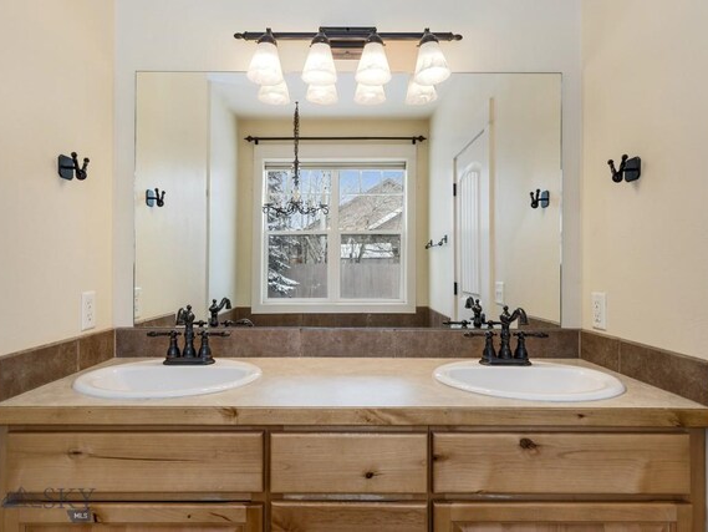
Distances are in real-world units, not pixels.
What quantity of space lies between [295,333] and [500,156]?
102 centimetres

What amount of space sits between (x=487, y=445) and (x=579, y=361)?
0.71 metres

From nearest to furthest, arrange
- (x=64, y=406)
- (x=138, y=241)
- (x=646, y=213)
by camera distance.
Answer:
(x=64, y=406), (x=646, y=213), (x=138, y=241)

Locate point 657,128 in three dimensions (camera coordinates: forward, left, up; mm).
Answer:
(1260, -826, 373)

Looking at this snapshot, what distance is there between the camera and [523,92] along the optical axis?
5.61ft

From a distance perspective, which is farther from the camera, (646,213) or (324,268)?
(324,268)

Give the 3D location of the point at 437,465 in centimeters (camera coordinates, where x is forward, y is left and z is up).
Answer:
(108, -20, -47)

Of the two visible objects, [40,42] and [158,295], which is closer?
[40,42]

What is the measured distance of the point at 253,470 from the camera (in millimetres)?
1073

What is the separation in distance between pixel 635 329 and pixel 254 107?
1.48m

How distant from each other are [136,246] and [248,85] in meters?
0.73

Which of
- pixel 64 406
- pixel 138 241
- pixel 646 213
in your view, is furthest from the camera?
pixel 138 241

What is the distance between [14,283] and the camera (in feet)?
3.72

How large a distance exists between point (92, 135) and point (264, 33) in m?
0.70

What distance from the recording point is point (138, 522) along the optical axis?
1.06 metres

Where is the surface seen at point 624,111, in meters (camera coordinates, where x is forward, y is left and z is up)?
(1.42, -0.83, 0.47)

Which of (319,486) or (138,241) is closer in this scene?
(319,486)

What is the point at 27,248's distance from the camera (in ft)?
3.87

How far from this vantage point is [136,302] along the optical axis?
1.65 metres

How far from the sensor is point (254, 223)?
1.71m

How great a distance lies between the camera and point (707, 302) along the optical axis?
3.58 ft

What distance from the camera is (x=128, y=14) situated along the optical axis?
1.64 meters

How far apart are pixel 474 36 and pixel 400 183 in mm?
607
